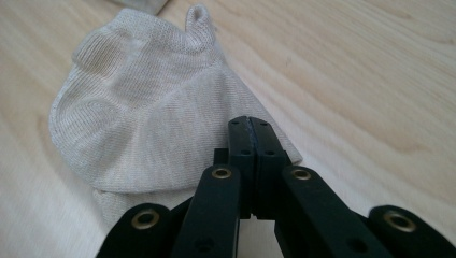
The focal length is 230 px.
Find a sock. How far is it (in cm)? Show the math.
Location: (153, 95)
Opposite edges: (76, 172), (232, 72)
Apparent span = sqrt((232 - 76)**2 + (172 - 72)**2) = 185 px
Actual span ~ 8.3 cm
Distance from the camera = focal length * actual span / apparent span = 230 * 8.3 / 185 = 10.3 cm
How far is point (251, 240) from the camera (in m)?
0.092
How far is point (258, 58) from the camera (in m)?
0.140
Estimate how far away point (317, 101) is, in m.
0.131
